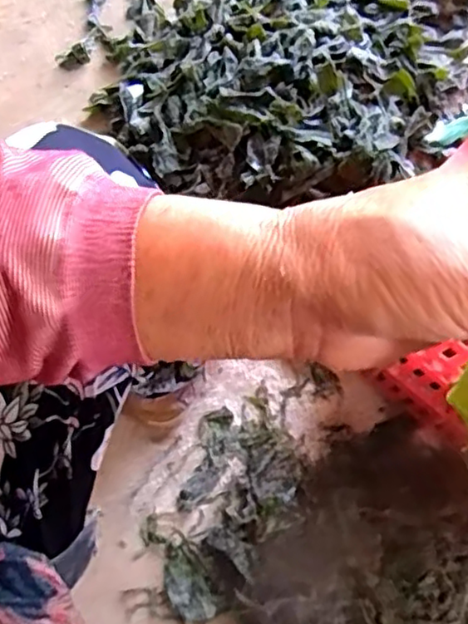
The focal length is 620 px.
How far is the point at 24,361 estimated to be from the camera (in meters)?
0.21

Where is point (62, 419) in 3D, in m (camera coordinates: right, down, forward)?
(-0.084, 0.052, 0.307)

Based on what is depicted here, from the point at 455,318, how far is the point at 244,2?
0.69 metres

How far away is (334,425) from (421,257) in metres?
0.51

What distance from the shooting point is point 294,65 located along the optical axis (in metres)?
0.65

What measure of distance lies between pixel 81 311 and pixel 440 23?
29.89 inches

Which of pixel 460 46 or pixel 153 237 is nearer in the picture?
pixel 153 237

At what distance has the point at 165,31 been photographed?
2.531 feet

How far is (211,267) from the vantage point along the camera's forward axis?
191 millimetres

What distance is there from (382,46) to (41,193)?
64.9 centimetres

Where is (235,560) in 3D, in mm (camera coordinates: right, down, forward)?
(-1, 226, 604)

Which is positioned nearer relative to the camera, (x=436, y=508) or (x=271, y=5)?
(x=436, y=508)

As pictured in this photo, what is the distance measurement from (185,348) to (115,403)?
14.6 centimetres

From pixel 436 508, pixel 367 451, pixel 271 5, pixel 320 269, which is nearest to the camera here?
pixel 320 269

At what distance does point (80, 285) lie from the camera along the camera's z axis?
0.642 feet

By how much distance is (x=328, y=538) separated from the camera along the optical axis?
605 millimetres

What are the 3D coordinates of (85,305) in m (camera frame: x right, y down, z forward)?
(-0.048, -0.002, 0.198)

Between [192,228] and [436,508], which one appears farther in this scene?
[436,508]

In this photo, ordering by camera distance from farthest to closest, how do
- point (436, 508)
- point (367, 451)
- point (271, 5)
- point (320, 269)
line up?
point (271, 5)
point (367, 451)
point (436, 508)
point (320, 269)

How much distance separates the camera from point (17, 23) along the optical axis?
805 millimetres

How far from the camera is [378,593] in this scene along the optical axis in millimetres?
568

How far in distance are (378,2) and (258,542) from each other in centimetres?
63.6

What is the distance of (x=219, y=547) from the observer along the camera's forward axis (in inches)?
24.18
